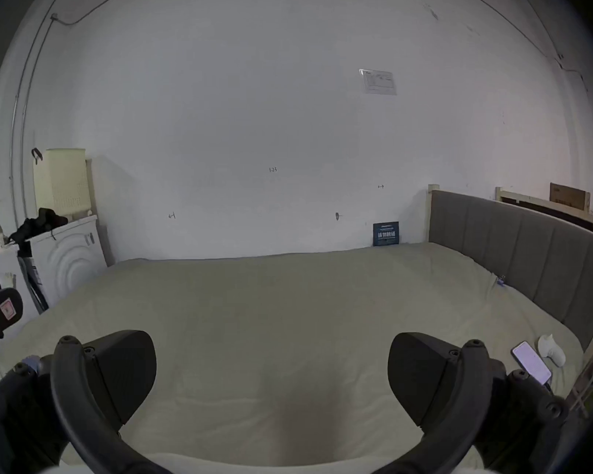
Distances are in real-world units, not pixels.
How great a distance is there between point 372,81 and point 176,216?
1.447 metres

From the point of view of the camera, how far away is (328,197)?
1.148 m

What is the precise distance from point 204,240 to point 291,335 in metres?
0.880

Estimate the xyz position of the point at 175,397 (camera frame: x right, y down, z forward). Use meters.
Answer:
(-0.249, 0.351, 0.312)

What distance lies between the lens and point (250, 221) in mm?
1160

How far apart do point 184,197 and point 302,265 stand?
0.796 meters

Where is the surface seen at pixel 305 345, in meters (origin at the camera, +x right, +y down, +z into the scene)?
(0.028, 0.278, 0.495)

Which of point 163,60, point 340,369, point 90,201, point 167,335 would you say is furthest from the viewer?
point 90,201

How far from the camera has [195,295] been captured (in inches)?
28.89

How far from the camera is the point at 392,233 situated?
4.016ft

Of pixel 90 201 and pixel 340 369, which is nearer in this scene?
pixel 340 369

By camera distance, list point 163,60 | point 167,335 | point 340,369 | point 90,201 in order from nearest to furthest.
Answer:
point 340,369
point 167,335
point 163,60
point 90,201

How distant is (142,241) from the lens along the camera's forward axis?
1164 millimetres

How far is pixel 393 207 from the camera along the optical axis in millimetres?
1181

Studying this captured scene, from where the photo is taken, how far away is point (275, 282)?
832mm

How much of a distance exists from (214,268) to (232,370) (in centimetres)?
65.9

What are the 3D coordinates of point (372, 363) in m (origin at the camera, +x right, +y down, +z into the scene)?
(0.184, 0.294, 0.414)

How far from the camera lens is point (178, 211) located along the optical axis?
44.26 inches

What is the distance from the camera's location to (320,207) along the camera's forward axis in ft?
3.811

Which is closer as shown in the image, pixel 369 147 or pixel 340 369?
pixel 340 369

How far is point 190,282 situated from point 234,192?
54.5 cm

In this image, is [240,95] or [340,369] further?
[240,95]

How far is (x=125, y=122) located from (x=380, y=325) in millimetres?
1748
